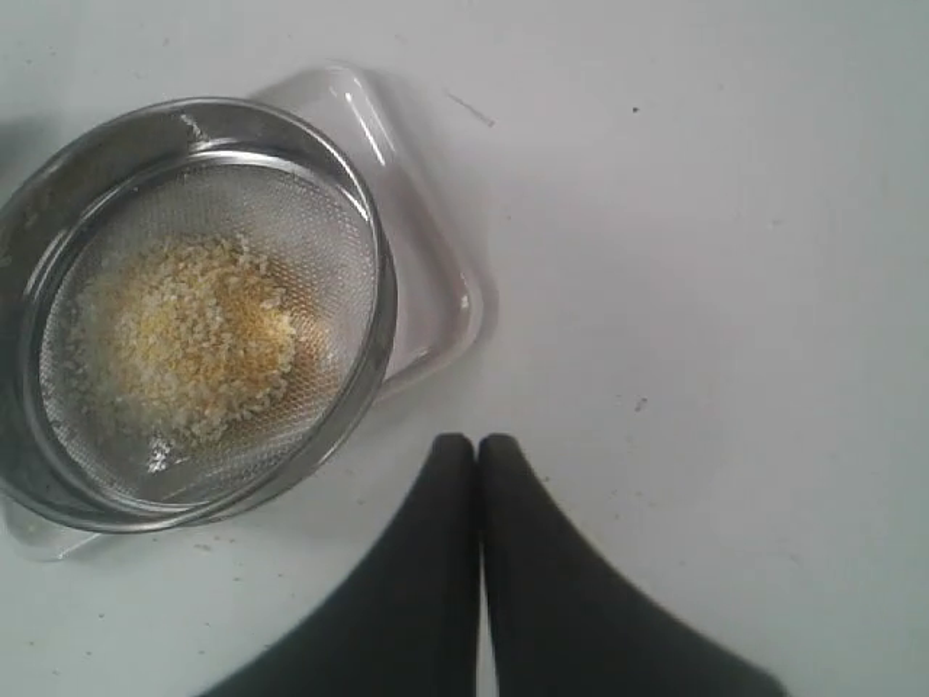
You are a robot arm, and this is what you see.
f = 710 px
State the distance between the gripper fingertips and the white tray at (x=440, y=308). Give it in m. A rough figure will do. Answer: approximately 0.25 m
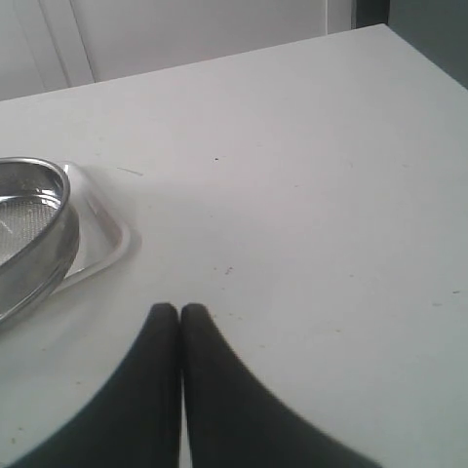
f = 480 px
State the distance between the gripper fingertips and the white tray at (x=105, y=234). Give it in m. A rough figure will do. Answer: approximately 0.29 m
